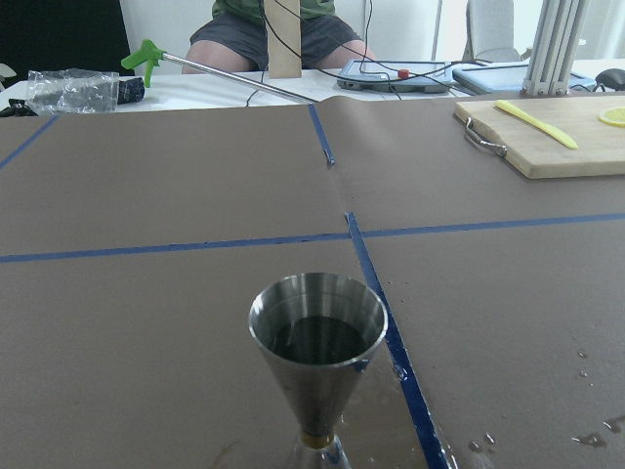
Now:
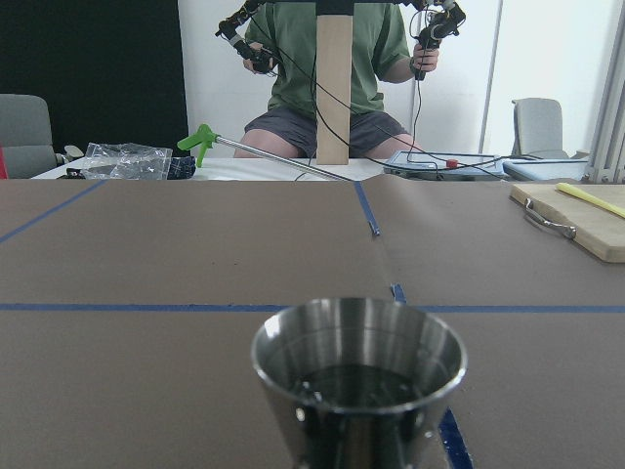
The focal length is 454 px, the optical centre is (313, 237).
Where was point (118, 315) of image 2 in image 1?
[107, 259]
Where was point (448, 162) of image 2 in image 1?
[400, 72]
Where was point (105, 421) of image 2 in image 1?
[119, 350]
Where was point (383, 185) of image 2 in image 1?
[336, 108]
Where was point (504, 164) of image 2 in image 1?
[454, 72]
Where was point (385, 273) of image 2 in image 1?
[340, 201]
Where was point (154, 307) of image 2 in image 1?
[138, 249]
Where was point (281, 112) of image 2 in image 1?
[227, 20]
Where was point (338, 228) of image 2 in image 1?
[296, 158]
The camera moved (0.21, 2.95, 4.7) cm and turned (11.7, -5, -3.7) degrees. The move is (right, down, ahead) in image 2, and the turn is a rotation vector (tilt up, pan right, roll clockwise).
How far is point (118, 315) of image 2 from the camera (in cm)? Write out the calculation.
Same point in image 1: (107, 259)
Lens distortion: small
With the camera's turn undone = (107, 259) rotated by (-11.7, 5, 3.7) degrees = (144, 339)
Shift in x = 144 - 118 = 26 px
Pixels from centre = 144 - 313 = -169 px
Depth = (focal length · move right - pixels from centre · move ahead) / shift = (454 · 0.21 - (-169) · 4.7) / 26 = (95.34 - (-794.3)) / 26 = 889.64 / 26 = 34.2 cm
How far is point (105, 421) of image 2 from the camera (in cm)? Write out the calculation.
Same point in image 1: (119, 350)
Lens distortion: small
With the camera's turn undone = (119, 350) rotated by (-11.7, 5, 3.7) degrees = (142, 437)
Shift in x = 142 - 105 = 37 px
Pixels from centre = 142 - 313 = -171 px
Depth = (focal length · move right - pixels from centre · move ahead) / shift = (454 · 0.21 - (-171) · 4.7) / 37 = (95.34 - (-803.7)) / 37 = 899.04 / 37 = 24.3 cm
